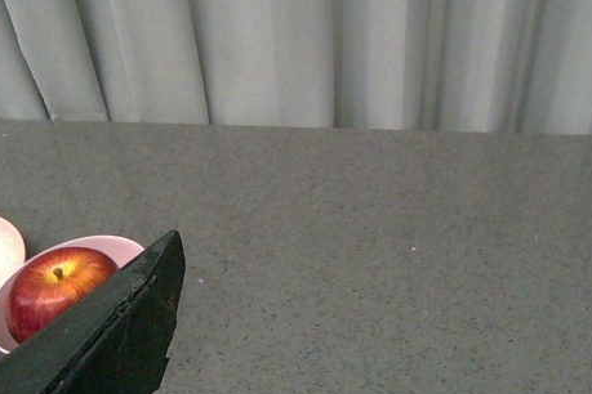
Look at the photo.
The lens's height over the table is 36 cm.
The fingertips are 29 cm off the table.
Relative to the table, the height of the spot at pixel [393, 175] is 0 cm.
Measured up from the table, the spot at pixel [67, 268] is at 8 cm.
